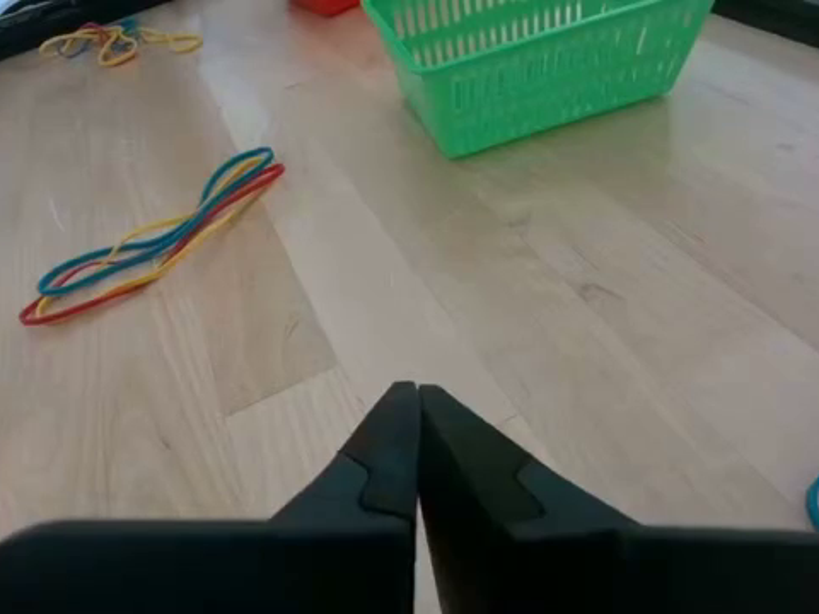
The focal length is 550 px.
<question>lateral offset of the green basket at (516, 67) from the gripper fingers in inches?</question>
<answer>right: 2.2 inches</answer>
<question>What depth would a depth sensor at the camera report for the green basket in inches?</question>
<answer>9.8 inches</answer>
<question>Give the up/down error between the gripper's forward axis and the green basket, measured in the wrist camera view. [inches]</question>
<answer>up: 2.8 inches</answer>
